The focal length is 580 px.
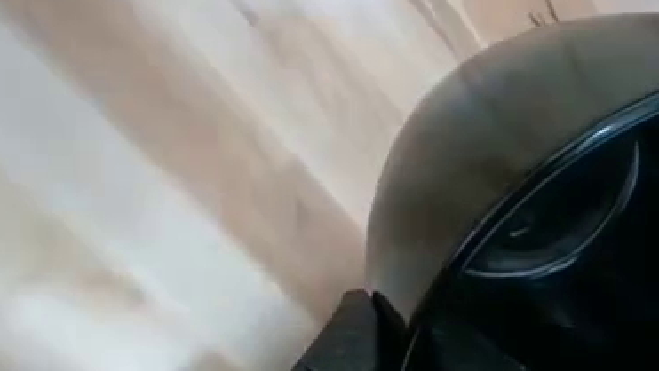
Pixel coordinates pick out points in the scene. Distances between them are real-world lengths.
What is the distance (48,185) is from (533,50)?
0.638 feet

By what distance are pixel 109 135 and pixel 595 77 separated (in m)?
0.19

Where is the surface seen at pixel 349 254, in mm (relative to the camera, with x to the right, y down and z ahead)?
(9, 33, 270)

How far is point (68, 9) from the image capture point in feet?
0.71

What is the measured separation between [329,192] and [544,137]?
0.18 m

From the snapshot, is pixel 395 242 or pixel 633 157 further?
pixel 633 157

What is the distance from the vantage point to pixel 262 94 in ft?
0.79

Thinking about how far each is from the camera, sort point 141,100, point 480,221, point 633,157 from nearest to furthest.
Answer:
point 480,221 < point 633,157 < point 141,100

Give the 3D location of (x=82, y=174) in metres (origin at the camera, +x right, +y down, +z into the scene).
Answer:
(-0.099, -0.004, 0.231)

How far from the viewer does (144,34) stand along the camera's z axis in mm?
225

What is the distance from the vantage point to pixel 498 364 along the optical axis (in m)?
0.07

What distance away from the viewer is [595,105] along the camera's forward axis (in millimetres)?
80

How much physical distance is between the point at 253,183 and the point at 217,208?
1.9 centimetres

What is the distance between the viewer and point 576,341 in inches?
6.39

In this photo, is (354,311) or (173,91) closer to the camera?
(354,311)

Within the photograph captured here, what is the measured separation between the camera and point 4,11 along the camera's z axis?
0.688ft

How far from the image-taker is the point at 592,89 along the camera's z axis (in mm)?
84

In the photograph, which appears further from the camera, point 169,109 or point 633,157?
point 169,109

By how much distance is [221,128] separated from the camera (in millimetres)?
242

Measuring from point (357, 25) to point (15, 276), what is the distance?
17.6cm

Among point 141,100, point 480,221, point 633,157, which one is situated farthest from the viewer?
point 141,100

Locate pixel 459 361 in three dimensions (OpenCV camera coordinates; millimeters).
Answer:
(17, 23, 74)
